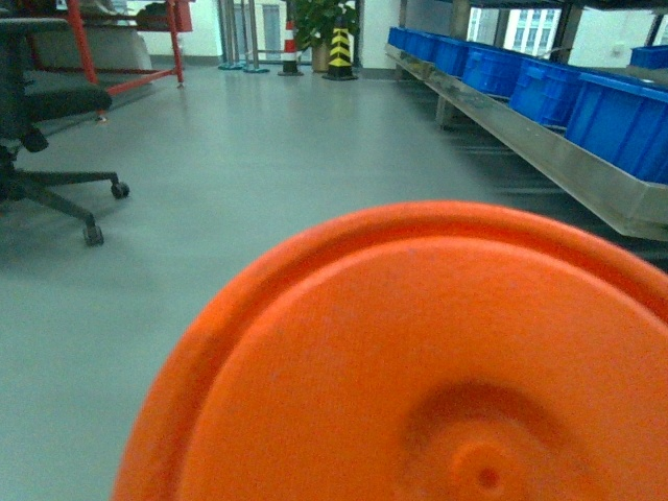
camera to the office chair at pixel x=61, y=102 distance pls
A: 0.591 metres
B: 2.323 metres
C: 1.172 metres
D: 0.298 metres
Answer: C
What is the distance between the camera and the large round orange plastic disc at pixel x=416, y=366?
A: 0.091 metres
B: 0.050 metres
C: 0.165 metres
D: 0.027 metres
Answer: A
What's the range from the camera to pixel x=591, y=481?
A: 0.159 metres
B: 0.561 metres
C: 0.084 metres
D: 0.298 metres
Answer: C
